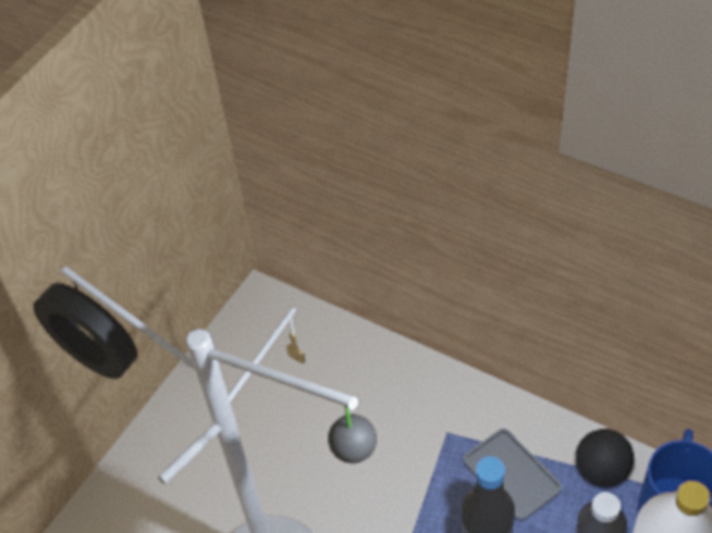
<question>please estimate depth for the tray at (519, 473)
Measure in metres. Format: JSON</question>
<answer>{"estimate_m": 1.47}</answer>
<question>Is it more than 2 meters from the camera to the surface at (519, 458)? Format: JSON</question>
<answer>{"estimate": false}</answer>
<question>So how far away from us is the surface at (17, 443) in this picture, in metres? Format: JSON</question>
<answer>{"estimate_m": 1.35}</answer>
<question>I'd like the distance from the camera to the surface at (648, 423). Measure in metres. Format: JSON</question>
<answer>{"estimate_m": 2.48}</answer>
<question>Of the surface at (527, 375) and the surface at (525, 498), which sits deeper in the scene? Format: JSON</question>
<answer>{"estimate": "surface at (527, 375)"}</answer>
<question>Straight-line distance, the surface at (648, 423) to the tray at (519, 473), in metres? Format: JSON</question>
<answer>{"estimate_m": 1.10}</answer>
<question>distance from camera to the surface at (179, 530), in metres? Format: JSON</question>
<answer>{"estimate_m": 1.46}</answer>
